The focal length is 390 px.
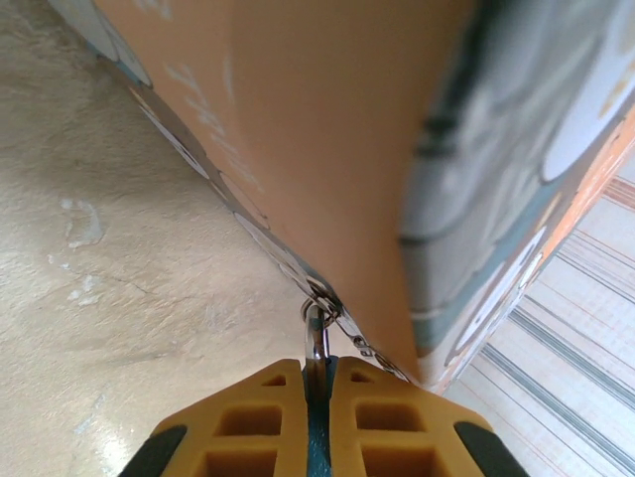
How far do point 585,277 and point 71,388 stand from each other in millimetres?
633

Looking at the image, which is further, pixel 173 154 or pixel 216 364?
pixel 216 364

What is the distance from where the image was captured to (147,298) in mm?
123

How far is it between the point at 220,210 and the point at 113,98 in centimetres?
4.8

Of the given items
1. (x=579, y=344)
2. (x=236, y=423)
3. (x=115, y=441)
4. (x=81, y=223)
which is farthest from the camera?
(x=579, y=344)

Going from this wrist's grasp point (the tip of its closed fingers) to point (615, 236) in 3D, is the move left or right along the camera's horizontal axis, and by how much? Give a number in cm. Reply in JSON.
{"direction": "right", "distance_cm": 42.3}

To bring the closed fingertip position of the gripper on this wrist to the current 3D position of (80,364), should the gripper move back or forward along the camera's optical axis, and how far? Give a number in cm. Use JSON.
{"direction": "forward", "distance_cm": 2.6}

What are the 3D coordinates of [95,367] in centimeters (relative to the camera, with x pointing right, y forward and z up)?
(-7.1, 12.5, -4.3)

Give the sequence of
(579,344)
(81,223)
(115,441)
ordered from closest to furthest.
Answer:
(81,223) < (115,441) < (579,344)

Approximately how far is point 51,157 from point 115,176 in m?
0.01

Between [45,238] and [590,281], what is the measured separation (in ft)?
2.13

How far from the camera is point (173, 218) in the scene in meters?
0.11

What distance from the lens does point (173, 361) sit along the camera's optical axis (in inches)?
6.03

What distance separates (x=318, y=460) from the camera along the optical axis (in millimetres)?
71

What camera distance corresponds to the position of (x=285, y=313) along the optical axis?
0.637ft

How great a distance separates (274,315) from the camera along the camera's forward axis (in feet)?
0.62

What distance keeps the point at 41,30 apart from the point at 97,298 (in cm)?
7.0

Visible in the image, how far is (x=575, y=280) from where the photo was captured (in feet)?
1.82

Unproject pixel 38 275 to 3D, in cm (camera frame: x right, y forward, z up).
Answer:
(-6.7, 9.3, -1.0)

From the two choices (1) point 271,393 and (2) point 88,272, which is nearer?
(1) point 271,393

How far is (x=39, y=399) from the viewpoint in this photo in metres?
0.12

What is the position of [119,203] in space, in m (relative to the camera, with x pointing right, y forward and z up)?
(-0.049, 0.097, 0.008)

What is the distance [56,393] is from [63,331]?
0.03 metres

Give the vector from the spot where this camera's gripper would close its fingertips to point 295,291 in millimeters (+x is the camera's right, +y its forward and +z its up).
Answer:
(-10, 94, 7)

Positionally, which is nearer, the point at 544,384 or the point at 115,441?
the point at 115,441

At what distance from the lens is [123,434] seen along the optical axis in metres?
0.16

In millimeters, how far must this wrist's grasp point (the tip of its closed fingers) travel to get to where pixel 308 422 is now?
28
